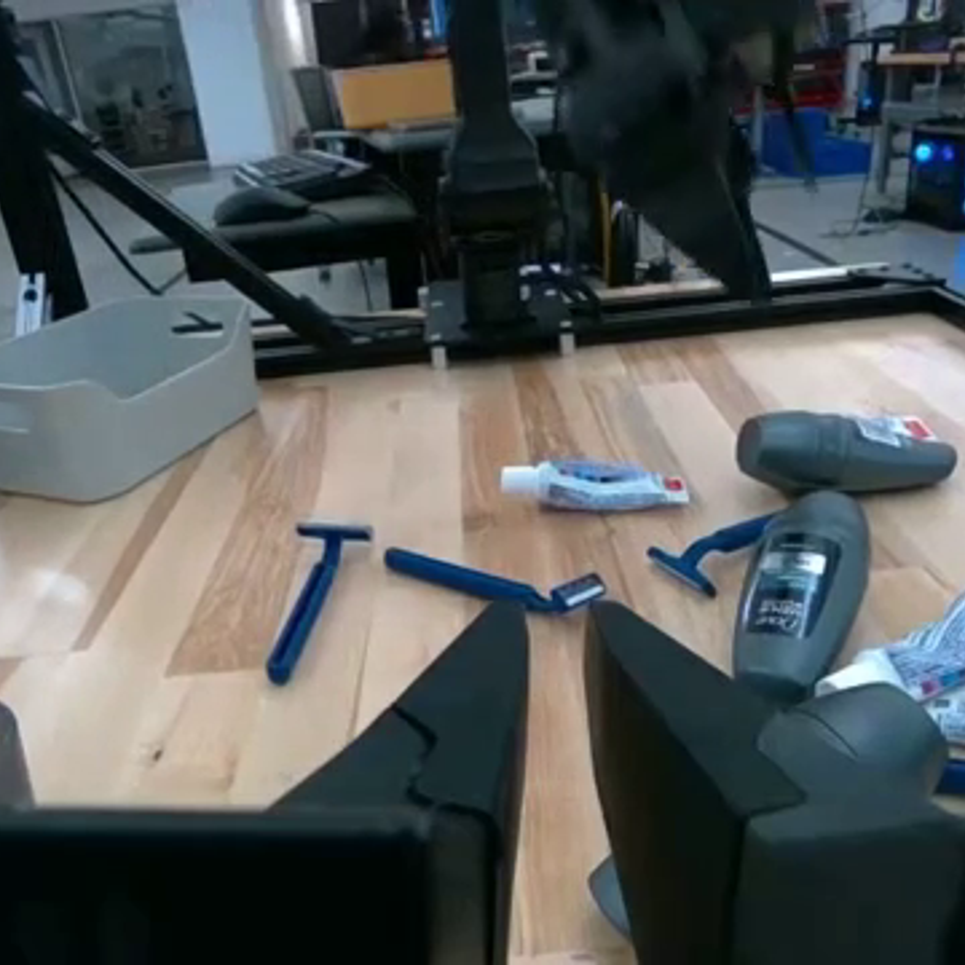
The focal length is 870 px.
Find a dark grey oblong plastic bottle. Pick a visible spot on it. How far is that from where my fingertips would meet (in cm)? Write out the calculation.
Where the fingertips would meet: pixel (558, 635), depth ≈ 10.9 cm
Dark grey oblong plastic bottle: pixel (808, 451), depth ≈ 45.0 cm
Forward = object depth - fingertip depth = 45.0 - 10.9 = 34.1 cm
Right of the fingertips ≈ 16.3 cm
Down from the fingertips ≈ -3.7 cm
Distance = √(forward² + right² + down²) = √(34.1² + 16.3² + (-3.7)²) = 38.0 cm
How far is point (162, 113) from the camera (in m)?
4.627
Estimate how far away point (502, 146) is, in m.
0.662
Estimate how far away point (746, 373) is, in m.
0.648
